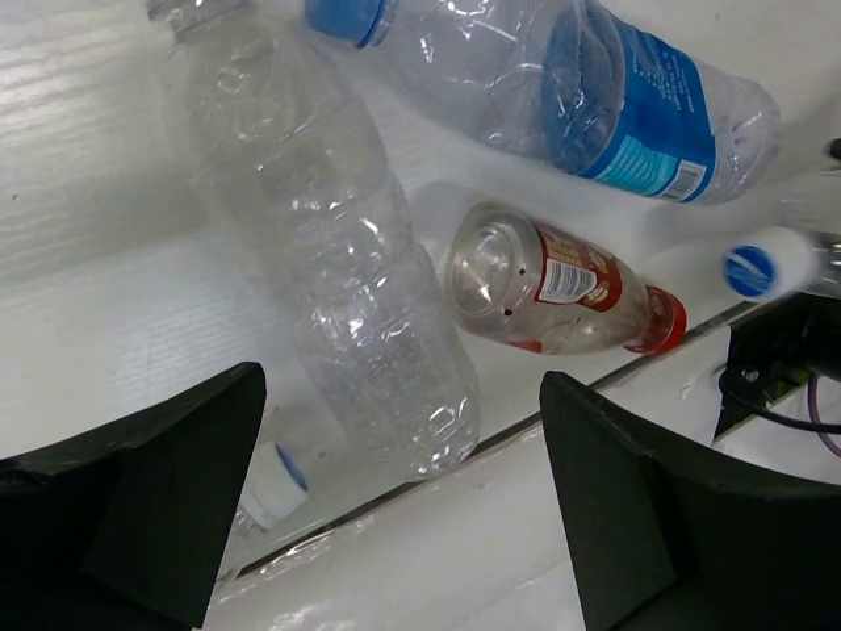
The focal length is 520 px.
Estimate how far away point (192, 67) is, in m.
0.169
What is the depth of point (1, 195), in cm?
16.6
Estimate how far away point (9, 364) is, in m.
0.185
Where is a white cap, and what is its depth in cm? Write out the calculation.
Location: (276, 489)
Endpoints: (245, 510), (292, 463)
Apparent size = sqrt((292 - 245)**2 + (510 - 463)**2) = 66 px
Real size ~ 2.5 cm
Distance from the camera = focal length * real size / apparent size = 520 * 2.5 / 66 = 19.7 cm
